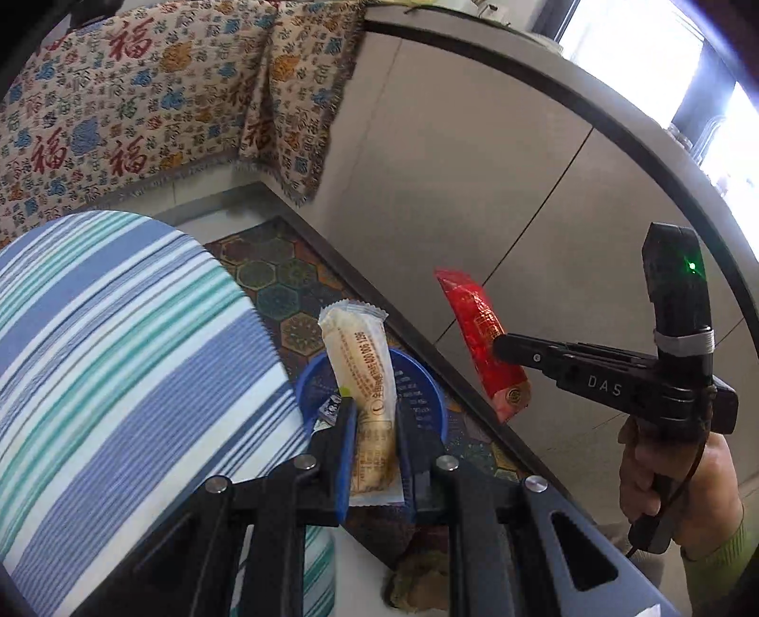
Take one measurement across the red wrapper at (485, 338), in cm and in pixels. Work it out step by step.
Physical span ≈ 3.1 cm
Opposite edges: (466, 348), (504, 330)
Span in the image = √((504 − 466)² + (348 − 330)²) = 42 px
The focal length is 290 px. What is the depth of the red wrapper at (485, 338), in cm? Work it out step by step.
Distance from the camera = focal length × physical span ÷ span in the image = 290 × 3.1 ÷ 42 = 21.4 cm
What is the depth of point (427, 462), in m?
0.080
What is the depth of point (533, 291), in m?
0.486
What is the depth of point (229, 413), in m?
0.177
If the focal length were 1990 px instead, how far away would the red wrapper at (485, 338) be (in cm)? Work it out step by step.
Distance from the camera = focal length × physical span ÷ span in the image = 1990 × 3.1 ÷ 42 = 146.9 cm
